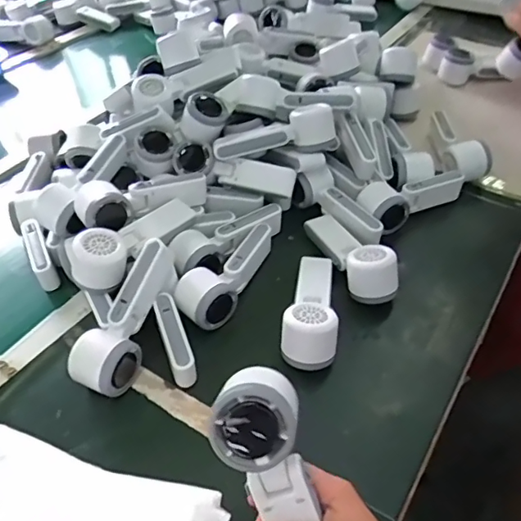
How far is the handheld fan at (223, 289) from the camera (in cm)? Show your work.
Endpoints: (185, 315), (271, 230)
Real span: about 14.9 cm
Span in the image = sqrt((271 - 185)^2 + (315 - 230)^2) = 121 px
Focal length: about 510 px
Depth = focal length * real span / span in the image = 510 * 14.9 / 121 = 62.8 cm
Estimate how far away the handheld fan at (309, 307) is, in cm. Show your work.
Endpoints: (317, 257), (307, 371)
Real span: about 13.1 cm
Span in the image = sqrt((317 - 307)^2 + (371 - 257)^2) = 114 px
Depth = focal length * real span / span in the image = 510 * 13.1 / 114 = 58.6 cm
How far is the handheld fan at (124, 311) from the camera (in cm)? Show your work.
Endpoints: (170, 250), (76, 382)
Real span: about 17.6 cm
Span in the image = sqrt((170 - 76)^2 + (382 - 250)^2) = 162 px
Depth = focal length * real span / span in the image = 510 * 17.6 / 162 = 55.4 cm
